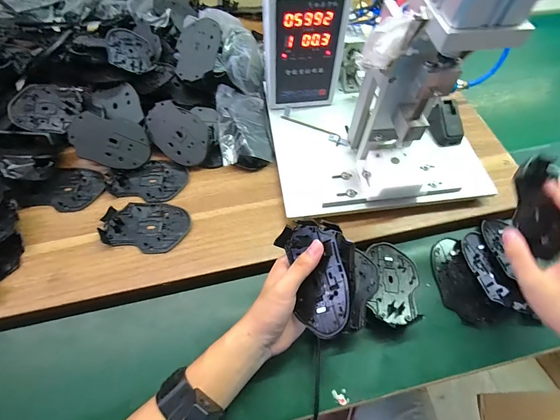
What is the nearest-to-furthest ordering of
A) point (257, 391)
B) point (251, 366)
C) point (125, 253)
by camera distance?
point (251, 366)
point (257, 391)
point (125, 253)

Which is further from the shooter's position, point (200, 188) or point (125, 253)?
point (200, 188)

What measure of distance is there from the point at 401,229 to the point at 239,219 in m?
0.231

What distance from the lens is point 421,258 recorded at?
0.456m

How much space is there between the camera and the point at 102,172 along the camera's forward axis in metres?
0.471

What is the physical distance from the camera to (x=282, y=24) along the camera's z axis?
1.356ft

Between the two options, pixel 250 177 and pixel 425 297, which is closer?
pixel 425 297

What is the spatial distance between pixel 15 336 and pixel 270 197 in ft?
1.185

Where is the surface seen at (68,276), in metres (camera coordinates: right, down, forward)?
(-0.269, 0.085, 0.401)

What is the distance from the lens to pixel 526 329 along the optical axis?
1.303 ft

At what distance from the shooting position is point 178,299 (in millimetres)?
418

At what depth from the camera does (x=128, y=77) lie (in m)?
0.536

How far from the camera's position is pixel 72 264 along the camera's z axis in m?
0.410

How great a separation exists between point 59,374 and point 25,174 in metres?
0.264

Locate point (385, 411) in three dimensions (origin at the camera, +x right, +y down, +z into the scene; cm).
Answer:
(16.5, 31.6, 49.6)

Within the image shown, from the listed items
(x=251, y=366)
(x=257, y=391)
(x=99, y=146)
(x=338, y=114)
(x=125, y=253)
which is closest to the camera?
(x=251, y=366)

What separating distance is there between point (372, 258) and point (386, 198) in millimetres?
85

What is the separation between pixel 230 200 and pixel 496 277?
1.255ft

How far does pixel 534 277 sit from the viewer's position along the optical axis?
1.067 feet

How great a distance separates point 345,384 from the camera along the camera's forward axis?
375mm

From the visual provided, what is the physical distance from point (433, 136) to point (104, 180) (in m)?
0.503

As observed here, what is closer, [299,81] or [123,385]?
[123,385]

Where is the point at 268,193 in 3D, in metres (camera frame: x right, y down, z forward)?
(-0.018, -0.024, 0.471)
